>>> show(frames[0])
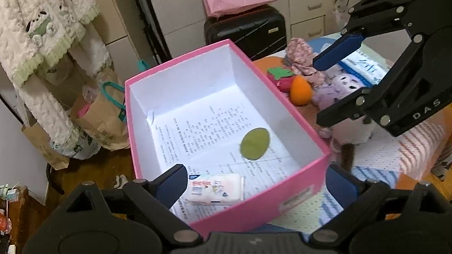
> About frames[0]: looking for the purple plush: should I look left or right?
Right
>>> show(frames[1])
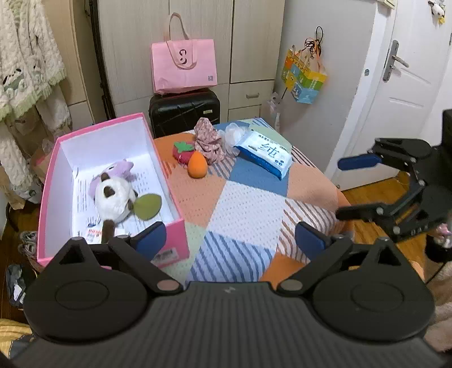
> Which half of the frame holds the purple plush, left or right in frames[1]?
Left
